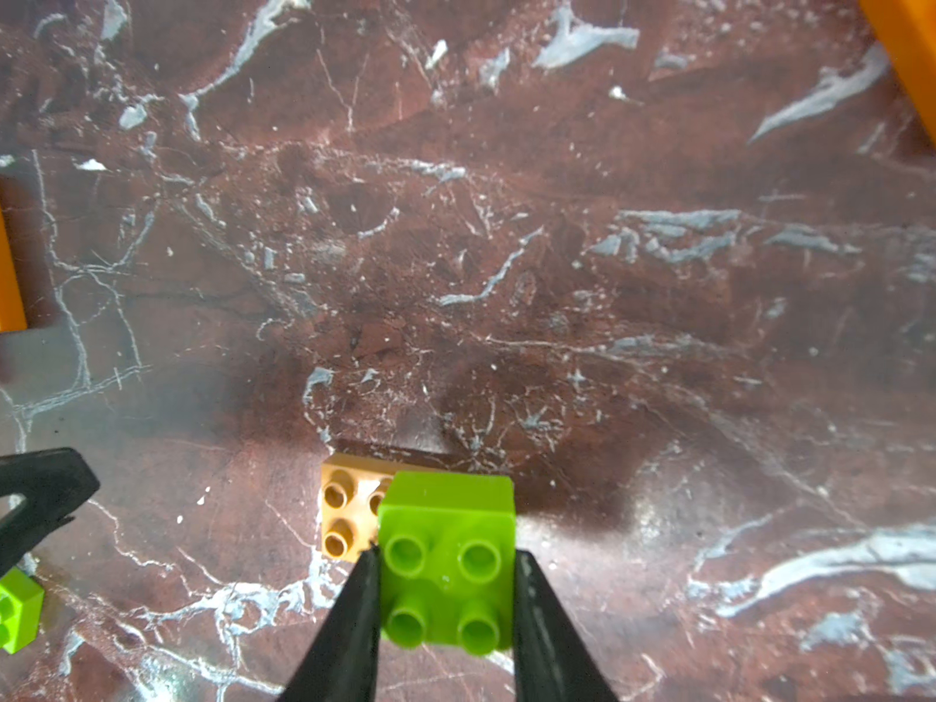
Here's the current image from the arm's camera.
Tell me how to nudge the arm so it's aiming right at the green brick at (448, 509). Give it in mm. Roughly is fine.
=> right by 0mm, up by 17mm
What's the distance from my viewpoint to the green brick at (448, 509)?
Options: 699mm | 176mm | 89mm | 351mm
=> 89mm
